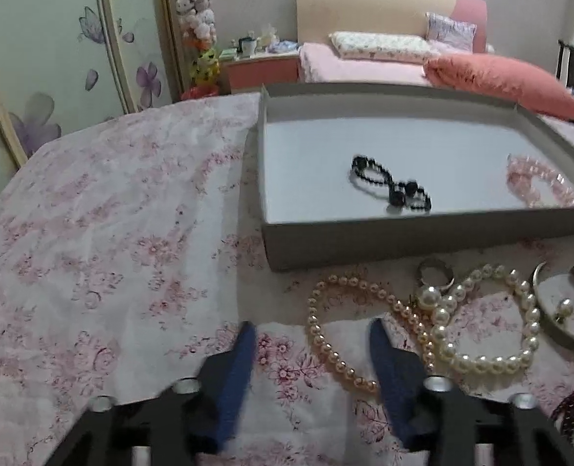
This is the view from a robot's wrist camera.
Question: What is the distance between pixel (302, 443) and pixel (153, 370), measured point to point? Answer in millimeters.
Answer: About 77 mm apart.

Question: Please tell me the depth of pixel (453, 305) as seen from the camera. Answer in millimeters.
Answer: It's roughly 132 mm from the lens.

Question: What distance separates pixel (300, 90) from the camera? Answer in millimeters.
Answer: Looks like 284 mm.

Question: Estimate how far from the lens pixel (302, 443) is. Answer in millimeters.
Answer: Close to 99 mm.

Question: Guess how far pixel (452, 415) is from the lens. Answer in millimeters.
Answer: It's roughly 55 mm from the lens.

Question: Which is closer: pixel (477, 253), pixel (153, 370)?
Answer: It looks like pixel (153, 370) is nearer.

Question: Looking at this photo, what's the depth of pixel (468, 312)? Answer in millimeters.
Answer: That's 133 mm.

